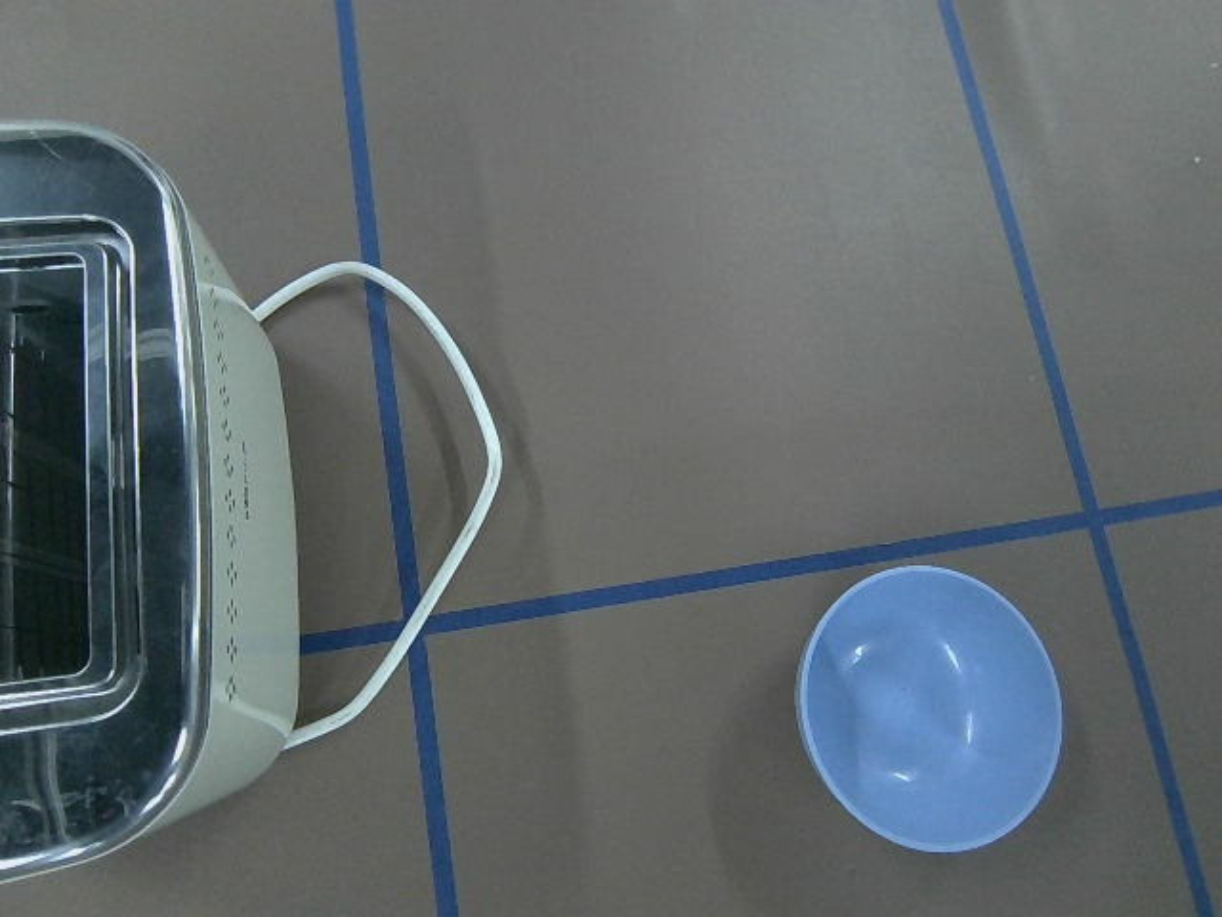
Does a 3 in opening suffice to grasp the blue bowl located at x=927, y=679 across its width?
No.
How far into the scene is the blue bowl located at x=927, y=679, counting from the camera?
49.0 cm.
